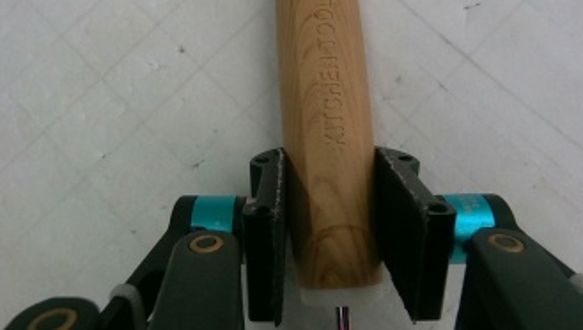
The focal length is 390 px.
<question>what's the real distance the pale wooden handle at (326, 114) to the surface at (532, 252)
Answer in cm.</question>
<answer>~4.8 centimeters</answer>
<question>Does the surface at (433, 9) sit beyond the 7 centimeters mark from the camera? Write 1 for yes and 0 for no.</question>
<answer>1</answer>
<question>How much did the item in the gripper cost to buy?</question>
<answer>The photo can't tell us what it cost.</answer>
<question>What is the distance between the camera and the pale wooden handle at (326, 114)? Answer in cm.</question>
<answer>~8.7 centimeters</answer>
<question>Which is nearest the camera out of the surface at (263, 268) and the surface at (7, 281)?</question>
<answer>the surface at (263, 268)</answer>
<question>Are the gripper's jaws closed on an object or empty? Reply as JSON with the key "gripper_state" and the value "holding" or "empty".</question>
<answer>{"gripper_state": "holding"}</answer>
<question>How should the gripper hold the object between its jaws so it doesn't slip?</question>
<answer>Firmly, with even pressure on both sides.</answer>
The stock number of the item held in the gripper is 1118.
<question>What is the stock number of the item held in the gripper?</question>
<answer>1118</answer>
